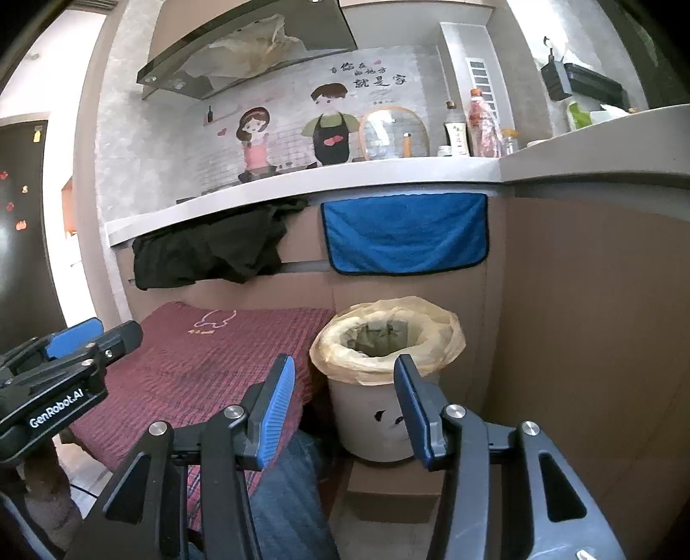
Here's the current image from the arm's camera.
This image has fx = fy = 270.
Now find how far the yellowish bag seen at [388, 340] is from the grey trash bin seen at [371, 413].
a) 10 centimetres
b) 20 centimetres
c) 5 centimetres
b) 20 centimetres
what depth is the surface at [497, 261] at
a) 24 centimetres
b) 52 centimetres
b) 52 centimetres
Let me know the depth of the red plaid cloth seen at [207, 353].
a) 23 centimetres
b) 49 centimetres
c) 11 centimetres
b) 49 centimetres
